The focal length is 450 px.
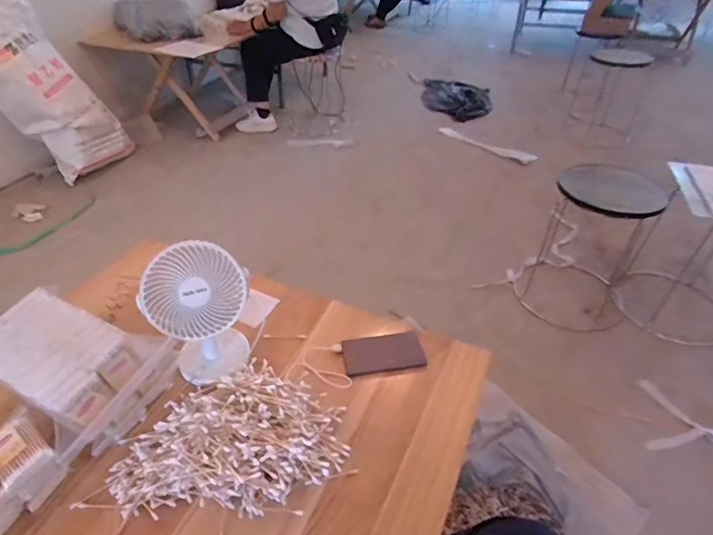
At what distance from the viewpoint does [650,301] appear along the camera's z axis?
1591 millimetres

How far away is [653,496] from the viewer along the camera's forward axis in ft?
3.819

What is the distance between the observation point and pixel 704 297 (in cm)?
158.6

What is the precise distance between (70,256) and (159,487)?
5.022ft

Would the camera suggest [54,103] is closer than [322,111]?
Yes

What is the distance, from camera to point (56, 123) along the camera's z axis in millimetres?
2043

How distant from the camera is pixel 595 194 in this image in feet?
4.334

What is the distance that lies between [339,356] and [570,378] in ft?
2.978

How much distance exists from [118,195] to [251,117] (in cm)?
97.1

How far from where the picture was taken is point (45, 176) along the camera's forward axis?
2225 millimetres

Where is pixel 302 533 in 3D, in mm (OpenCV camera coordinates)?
(-66, 326, 554)

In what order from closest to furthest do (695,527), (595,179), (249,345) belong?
(249,345) < (695,527) < (595,179)

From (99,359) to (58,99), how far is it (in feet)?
6.761

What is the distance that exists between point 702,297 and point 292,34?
2238 millimetres

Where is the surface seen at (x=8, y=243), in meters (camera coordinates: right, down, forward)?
(-1.425, -0.098, 1.785)

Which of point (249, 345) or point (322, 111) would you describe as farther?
point (322, 111)

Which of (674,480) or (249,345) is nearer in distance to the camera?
(249,345)

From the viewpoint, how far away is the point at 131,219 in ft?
6.438

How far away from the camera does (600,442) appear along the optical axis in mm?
1237

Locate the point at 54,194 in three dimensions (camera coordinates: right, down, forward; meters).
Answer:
(-1.436, -0.346, 2.089)

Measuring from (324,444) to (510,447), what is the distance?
0.583 m

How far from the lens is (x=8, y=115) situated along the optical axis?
199.8cm

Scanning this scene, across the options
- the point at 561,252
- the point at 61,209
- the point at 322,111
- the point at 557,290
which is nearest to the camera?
the point at 557,290
